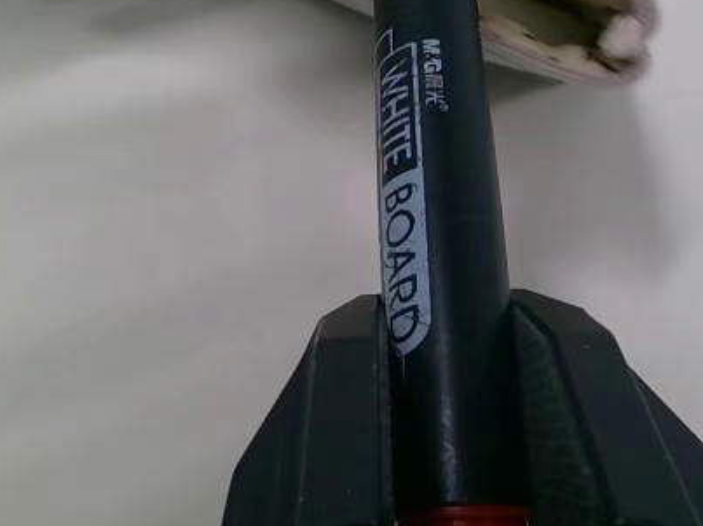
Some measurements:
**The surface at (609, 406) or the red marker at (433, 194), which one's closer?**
surface at (609, 406)

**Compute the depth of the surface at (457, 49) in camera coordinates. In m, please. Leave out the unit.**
0.106

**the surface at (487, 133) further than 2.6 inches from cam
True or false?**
true

